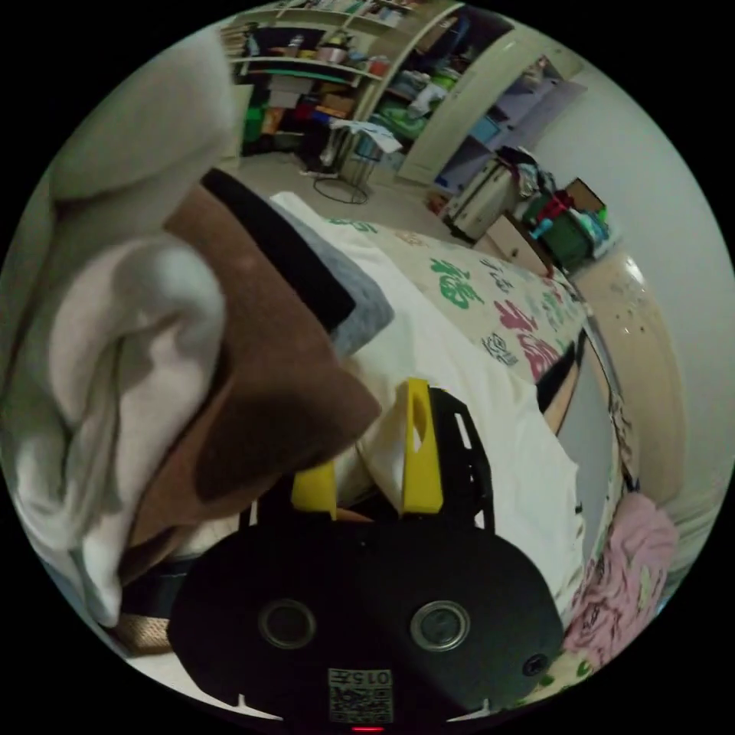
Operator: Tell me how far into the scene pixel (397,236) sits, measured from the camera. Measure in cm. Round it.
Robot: 39 cm
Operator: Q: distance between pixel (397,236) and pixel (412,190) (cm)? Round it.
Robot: 240 cm
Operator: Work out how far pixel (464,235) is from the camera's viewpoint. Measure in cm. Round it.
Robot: 185 cm
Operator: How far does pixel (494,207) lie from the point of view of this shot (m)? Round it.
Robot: 1.43 m
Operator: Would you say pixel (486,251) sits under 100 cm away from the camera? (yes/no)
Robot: No
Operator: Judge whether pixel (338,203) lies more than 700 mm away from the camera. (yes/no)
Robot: Yes
